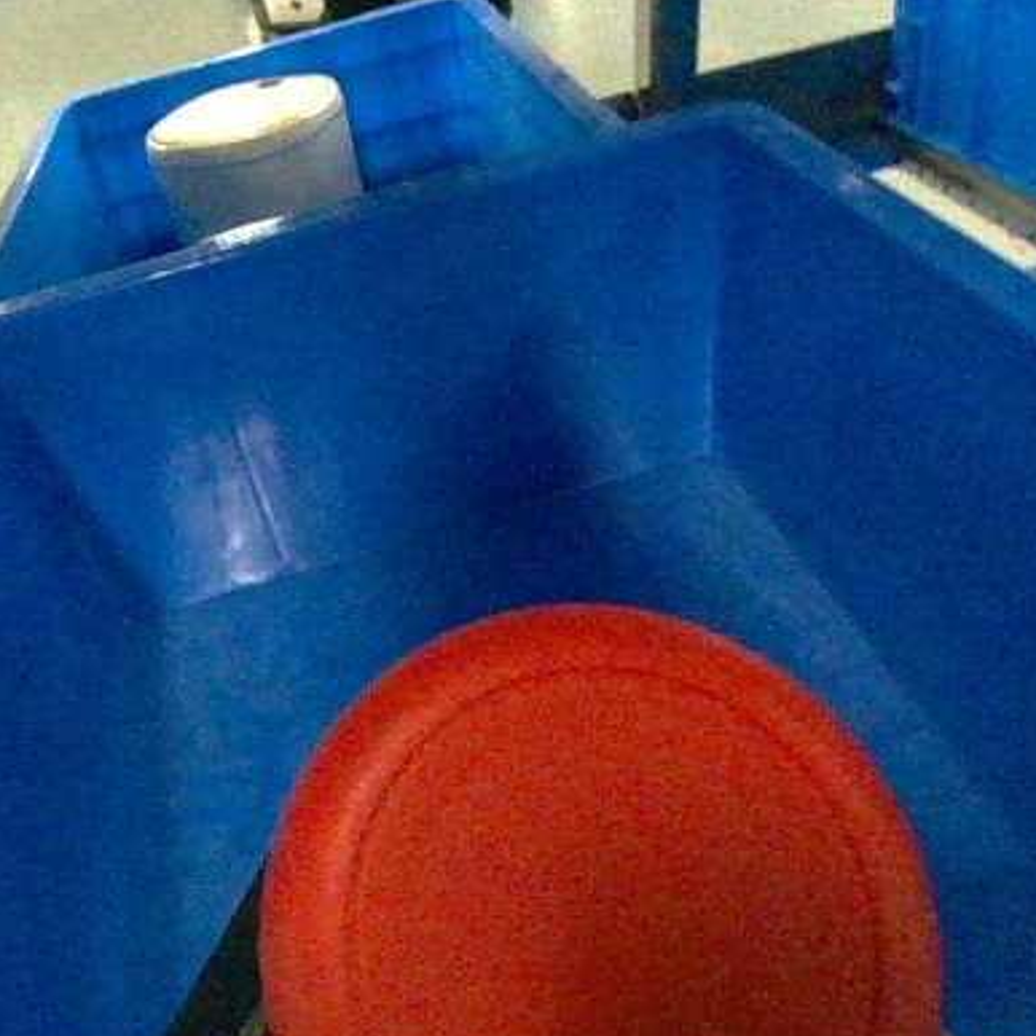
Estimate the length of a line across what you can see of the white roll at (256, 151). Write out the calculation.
Physical size ~ 13.9 cm
Endpoints: (158, 176), (350, 129)
Size in pixels = sqrt((350 - 158)**2 + (176 - 129)**2) = 198 px
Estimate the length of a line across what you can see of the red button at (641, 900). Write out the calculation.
Physical size ~ 4.0 cm
Endpoints: (264, 900), (932, 900)
Size in pixels = 932 - 264 = 668 px
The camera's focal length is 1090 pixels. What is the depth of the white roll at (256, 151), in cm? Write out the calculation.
Distance = focal length * physical size / size in pixels = 1090 * 13.9 / 198 = 76.5 cm
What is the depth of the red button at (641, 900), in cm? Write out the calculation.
Distance = focal length * physical size / size in pixels = 1090 * 4.0 / 668 = 6.5 cm
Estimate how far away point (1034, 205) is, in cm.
71.5
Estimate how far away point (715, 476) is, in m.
0.53
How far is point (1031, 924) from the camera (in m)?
0.34
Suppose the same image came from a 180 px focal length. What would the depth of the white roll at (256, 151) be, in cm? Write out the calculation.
Distance = focal length * physical size / size in pixels = 180 * 13.9 / 198 = 12.6 cm
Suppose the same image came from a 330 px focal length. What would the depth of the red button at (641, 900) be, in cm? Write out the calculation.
Distance = focal length * physical size / size in pixels = 330 * 4.0 / 668 = 2.0 cm
